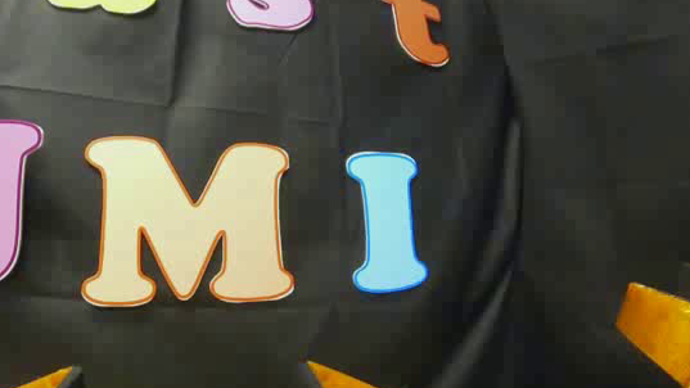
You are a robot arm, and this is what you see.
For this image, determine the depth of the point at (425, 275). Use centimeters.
78 cm
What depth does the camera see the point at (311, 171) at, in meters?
0.68 m
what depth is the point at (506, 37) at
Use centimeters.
96 cm
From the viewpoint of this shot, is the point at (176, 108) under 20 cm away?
no
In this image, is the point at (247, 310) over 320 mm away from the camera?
yes
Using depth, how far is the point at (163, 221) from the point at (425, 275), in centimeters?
50 cm
